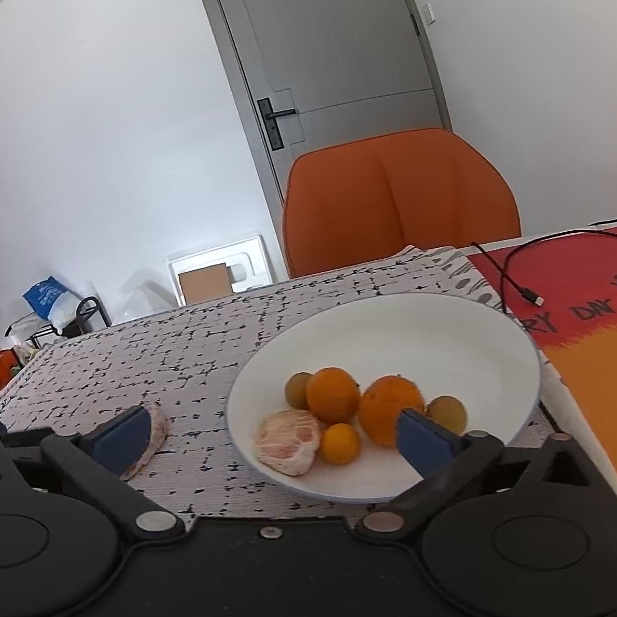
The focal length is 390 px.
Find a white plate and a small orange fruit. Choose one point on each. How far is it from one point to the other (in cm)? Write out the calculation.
White plate: at (454, 346), depth ≈ 27.1 cm
Small orange fruit: at (333, 395), depth ≈ 23.9 cm
Offset across the image ≈ 10.4 cm
Depth offset = 27.1 − 23.9 = 3.2 cm
Distance = √(offset across the image² + depth offset²) = √(10.4² + 3.2²) = 10.9 cm
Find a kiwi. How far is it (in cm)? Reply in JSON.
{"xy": [445, 411], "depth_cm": 20.2}
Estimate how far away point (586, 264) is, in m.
0.34
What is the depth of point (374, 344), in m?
0.31
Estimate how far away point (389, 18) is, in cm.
125.9
